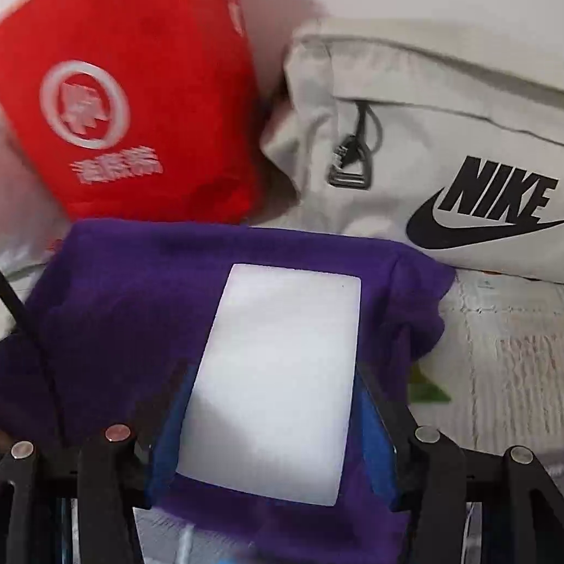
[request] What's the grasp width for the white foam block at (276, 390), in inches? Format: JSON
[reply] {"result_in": 2.0}
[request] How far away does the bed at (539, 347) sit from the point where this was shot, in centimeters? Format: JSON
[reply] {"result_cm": 19.5}
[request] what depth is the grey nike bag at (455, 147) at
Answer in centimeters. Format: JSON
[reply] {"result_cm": 18.2}
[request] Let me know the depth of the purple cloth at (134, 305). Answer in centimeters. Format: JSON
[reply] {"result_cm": 27.3}
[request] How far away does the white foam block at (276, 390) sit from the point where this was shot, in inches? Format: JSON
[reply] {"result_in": 4.0}
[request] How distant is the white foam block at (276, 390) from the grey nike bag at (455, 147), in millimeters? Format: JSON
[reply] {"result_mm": 188}
